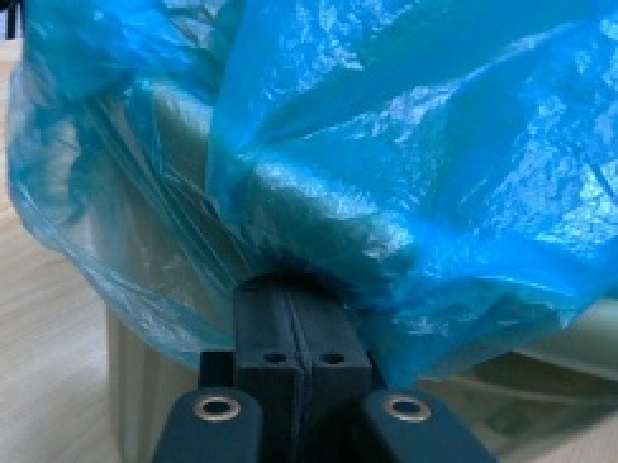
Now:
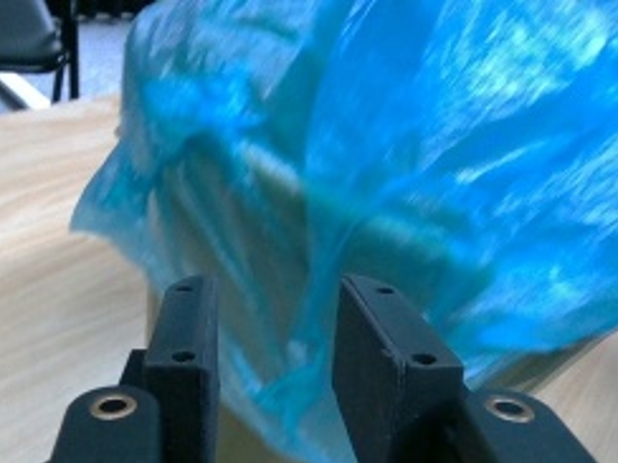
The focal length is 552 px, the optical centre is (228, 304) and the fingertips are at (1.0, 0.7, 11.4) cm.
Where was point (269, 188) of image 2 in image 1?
[176, 136]
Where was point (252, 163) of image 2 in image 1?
[158, 104]
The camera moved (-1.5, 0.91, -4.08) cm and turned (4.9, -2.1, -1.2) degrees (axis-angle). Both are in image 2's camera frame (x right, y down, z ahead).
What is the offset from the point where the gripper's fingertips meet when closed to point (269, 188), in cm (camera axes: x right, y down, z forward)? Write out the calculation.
Match in image 1: (176, 136)
Lens distortion: small
With the camera's turn undone = (176, 136) rotated by (-4.9, 2.1, 1.2) degrees = (200, 186)
Shift in x = 200 - 269 = -69 px
Pixels from centre = 200 - 228 = -28 px
Depth = (focal length × move right - pixels from centre × move ahead) / shift = (552 × (-1.5) - (-28) × (-4.08)) / (-69) = (-828 - 114.24) / (-69) = -942.24 / (-69) = 13.7 cm
Right of the camera = (x - centre x) × depth / focal length = (269 - 228) × 13.7 / 552 = 1.0 cm
Down from the camera = (y - centre y) × depth / focal length = (188 - 304) × 13.7 / 552 = -2.9 cm
From the fingertips = (right, down, depth) - fingertips = (1.0, -2.9, 13.7) - (1.0, 0.7, 11.4) = (0.0, -3.6, 2.3) cm
Is that point where the fingertips would close? no
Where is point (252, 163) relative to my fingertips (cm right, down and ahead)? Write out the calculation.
Match in image 1: (158, 104)
Lens distortion: small
With the camera's turn undone = (158, 104) rotated by (-4.9, 2.1, 1.2) degrees = (184, 155)
Shift in x = 184 - 252 = -68 px
Pixels from centre = 184 - 228 = -44 px
Depth = (focal length × move right - pixels from centre × move ahead) / shift = (552 × (-1.5) - (-44) × (-4.08)) / (-68) = (-828 - 179.52) / (-68) = -1007.52 / (-68) = 14.8 cm
Right of the camera = (x - centre x) × depth / focal length = (252 - 228) × 14.8 / 552 = 0.6 cm
Down from the camera = (y - centre y) × depth / focal length = (163 - 304) × 14.8 / 552 = -3.8 cm
From the fingertips = (right, down, depth) - fingertips = (0.6, -3.8, 14.8) - (1.0, 0.7, 11.4) = (-0.4, -4.5, 3.4) cm
Is that point where the fingertips would close? no
